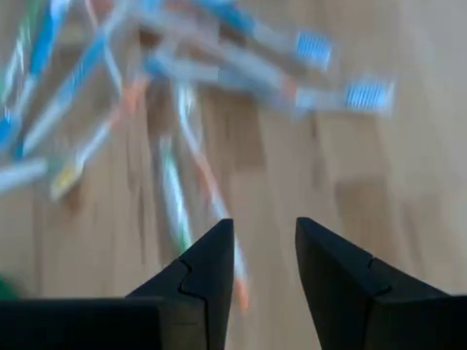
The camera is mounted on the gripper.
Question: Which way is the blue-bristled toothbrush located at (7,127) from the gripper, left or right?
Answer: left

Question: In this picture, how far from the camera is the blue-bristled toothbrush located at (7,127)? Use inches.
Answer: 9.8

